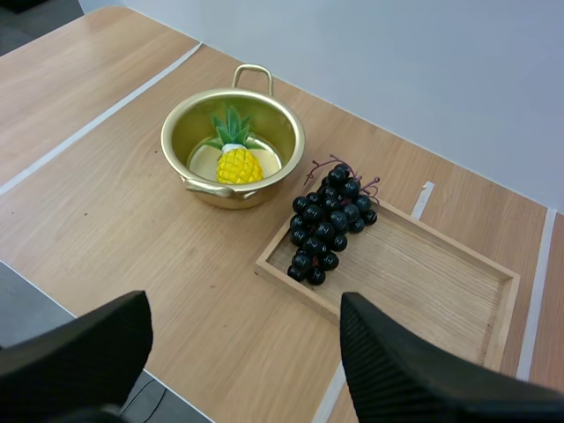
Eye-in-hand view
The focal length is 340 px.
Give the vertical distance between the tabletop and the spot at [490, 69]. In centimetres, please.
14

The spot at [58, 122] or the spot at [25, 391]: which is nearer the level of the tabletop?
spot at [58, 122]

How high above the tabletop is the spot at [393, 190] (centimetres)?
0

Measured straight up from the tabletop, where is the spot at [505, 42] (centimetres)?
17

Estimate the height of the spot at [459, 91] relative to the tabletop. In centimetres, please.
10

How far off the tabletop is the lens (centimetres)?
36

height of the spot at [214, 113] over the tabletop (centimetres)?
5

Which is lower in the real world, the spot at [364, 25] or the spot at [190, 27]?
spot at [190, 27]

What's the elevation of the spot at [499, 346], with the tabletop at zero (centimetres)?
2

